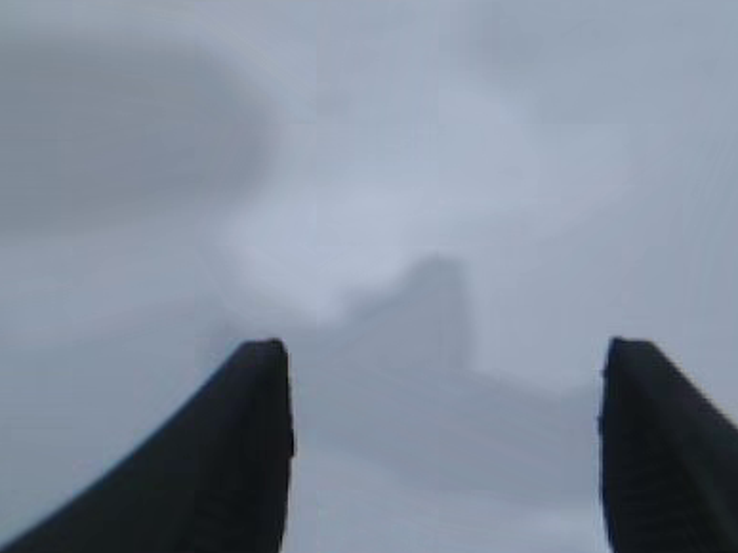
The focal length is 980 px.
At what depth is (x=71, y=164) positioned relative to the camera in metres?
0.189

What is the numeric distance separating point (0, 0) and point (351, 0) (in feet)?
0.213

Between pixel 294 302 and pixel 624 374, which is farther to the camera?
pixel 294 302

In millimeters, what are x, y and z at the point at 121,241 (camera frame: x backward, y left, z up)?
(-191, 47, 7)

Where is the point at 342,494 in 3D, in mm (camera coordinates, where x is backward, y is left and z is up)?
(-198, 5, -42)

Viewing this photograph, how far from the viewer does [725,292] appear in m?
0.206

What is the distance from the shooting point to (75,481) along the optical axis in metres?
0.193

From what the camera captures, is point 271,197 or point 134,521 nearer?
point 134,521

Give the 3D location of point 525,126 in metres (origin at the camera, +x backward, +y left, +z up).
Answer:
(-0.199, -0.032, 0.031)

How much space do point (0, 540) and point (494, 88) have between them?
126 millimetres

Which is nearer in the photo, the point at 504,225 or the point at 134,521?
the point at 134,521

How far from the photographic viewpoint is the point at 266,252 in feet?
0.638

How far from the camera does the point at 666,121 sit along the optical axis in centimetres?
20.3

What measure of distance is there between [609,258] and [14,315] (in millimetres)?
116

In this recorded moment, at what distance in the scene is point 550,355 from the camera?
0.663ft

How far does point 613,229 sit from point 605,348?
25 mm

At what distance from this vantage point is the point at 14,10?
186 mm

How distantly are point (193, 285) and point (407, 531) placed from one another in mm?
64

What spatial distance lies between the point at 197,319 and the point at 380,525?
0.054 metres

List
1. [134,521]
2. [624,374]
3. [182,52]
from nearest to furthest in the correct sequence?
1. [134,521]
2. [624,374]
3. [182,52]

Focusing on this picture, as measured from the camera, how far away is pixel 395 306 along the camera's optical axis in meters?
0.198

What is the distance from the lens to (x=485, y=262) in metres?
0.200

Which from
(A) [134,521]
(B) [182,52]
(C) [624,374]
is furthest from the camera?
(B) [182,52]
